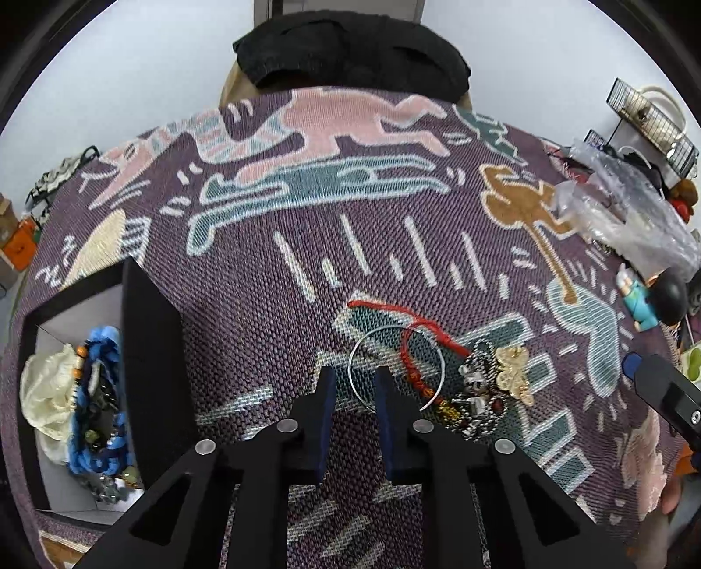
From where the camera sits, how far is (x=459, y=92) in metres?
0.379

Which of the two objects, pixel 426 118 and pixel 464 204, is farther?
pixel 426 118

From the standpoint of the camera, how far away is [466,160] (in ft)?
0.847

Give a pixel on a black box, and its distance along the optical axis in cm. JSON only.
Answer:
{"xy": [149, 333], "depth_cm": 9.3}

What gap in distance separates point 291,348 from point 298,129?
24.5 cm

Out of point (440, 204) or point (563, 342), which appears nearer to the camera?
point (563, 342)

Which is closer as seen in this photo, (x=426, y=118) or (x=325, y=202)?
(x=325, y=202)

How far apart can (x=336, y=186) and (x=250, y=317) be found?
0.127m

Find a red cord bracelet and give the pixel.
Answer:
(412, 374)

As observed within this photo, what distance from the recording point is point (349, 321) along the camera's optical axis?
5.90 inches

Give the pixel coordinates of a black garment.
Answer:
(351, 48)

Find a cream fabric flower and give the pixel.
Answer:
(46, 394)

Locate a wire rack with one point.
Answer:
[653, 118]

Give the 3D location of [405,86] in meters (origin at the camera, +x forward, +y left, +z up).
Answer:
(0.367, -0.095, 0.398)

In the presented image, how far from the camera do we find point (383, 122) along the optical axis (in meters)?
0.271

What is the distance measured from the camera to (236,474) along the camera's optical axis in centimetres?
6.0

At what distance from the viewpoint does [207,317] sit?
5.58 inches

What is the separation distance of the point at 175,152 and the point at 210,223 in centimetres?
15.5

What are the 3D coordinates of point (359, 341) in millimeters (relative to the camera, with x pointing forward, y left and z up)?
(144, -4, -20)

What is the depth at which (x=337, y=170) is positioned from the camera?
0.217 metres

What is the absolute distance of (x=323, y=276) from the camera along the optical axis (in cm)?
16.2

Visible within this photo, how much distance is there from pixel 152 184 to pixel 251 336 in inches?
8.47

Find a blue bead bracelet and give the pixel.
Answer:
(103, 385)
